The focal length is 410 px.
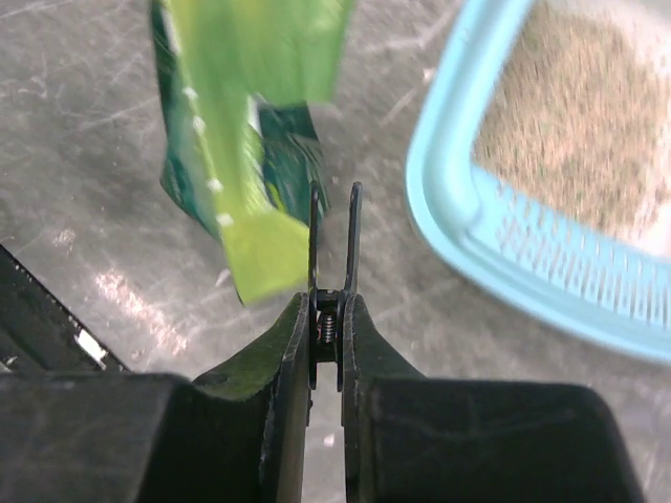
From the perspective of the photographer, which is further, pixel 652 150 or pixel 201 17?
pixel 652 150

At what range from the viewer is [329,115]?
0.421m

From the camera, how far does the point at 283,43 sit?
0.241m

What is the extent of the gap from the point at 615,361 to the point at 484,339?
146 millimetres

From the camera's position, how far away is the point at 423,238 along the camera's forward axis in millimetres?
323

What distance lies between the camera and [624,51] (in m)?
0.478

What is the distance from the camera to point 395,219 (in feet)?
1.354

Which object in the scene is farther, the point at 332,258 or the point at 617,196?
the point at 617,196

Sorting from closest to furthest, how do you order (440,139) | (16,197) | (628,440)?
(440,139)
(16,197)
(628,440)

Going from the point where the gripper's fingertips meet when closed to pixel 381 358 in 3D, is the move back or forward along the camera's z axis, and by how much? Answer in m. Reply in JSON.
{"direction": "back", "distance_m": 0.064}

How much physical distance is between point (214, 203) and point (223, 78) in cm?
6.9

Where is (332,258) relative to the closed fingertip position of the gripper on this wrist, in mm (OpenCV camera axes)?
(-5, -10, 248)

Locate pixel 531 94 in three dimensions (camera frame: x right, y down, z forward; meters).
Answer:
(0.207, -0.170, 0.450)

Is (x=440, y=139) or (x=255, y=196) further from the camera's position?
(x=440, y=139)

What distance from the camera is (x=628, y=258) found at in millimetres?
333

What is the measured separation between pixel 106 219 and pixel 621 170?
1.740 feet

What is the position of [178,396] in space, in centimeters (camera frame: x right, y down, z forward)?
(-1.3, 1.2, 3.3)

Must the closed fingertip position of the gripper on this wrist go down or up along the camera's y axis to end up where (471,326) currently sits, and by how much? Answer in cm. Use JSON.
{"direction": "down", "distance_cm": 5.8}

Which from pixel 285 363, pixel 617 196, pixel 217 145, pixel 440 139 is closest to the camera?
pixel 285 363

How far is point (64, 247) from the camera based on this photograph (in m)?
0.366

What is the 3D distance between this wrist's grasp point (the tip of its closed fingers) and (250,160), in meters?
0.105

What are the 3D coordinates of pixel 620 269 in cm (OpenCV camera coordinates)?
(22.1, 1.6, 32.5)

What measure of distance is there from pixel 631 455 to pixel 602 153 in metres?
0.312

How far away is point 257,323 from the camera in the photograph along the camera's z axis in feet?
1.240

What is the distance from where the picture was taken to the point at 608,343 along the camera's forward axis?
12.75 inches

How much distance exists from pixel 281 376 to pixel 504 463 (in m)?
0.052

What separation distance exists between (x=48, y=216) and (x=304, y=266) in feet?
0.951
